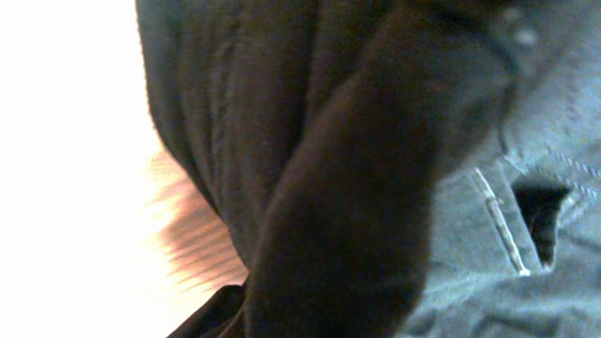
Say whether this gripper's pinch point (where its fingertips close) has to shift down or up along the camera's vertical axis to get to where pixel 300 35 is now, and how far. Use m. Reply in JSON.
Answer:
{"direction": "up", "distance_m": 0.091}

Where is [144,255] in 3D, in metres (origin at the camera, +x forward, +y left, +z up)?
(0.179, 0.093, -0.051)

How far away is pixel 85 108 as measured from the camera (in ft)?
0.481

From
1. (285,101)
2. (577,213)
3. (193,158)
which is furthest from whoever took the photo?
(577,213)

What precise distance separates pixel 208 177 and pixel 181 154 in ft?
0.058

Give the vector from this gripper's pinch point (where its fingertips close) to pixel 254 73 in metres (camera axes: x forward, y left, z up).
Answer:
(0.039, 0.020, 0.076)

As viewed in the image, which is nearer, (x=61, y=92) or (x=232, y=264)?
(x=61, y=92)

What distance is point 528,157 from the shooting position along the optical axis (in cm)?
16.1

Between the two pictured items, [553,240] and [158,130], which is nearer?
[158,130]

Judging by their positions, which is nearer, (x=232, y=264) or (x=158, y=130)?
(x=158, y=130)

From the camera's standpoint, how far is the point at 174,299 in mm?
191

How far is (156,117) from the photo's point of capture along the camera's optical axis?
148 mm

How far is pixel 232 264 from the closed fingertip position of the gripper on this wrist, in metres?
0.099

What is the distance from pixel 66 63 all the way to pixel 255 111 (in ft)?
0.299

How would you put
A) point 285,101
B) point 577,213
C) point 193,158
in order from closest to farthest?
1. point 285,101
2. point 193,158
3. point 577,213

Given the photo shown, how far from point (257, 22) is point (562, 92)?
0.487 ft

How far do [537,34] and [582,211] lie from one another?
11.3 cm

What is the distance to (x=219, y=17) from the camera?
0.133 metres

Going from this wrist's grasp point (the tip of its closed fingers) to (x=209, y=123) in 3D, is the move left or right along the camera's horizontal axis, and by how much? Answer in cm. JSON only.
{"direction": "left", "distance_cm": 4.3}

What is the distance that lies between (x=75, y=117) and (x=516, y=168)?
0.753ft

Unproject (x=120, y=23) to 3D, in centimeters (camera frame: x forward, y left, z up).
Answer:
(13.3, 8.0, 6.5)

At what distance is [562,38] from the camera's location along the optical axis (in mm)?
136

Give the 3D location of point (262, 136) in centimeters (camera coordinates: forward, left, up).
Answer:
(13.6, 1.8, 1.5)

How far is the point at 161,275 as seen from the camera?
0.604 feet

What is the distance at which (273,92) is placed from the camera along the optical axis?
13.3cm

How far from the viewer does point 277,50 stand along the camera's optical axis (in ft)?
0.428
